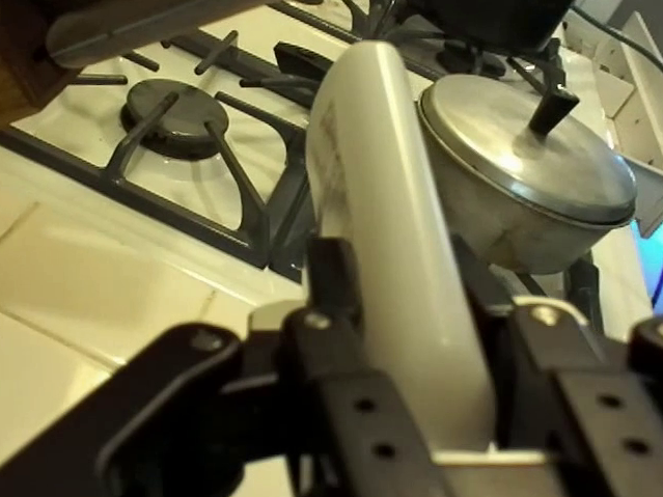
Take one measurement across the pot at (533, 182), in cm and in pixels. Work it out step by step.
Physical size ≈ 14.9 cm
Edges: (430, 87), (590, 247)
Size in the image = √((590 - 430)² + (247 - 87)²) = 226 px
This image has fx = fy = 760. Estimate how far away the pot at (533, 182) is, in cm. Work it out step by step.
Distance from the camera = focal length · physical size / size in the image = 760 · 14.9 / 226 = 50.1 cm
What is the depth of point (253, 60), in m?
0.687
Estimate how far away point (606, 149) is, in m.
0.545
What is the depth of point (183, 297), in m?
0.416
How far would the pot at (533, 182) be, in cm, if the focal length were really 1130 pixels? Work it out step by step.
Distance from the camera = focal length · physical size / size in the image = 1130 · 14.9 / 226 = 74.5 cm
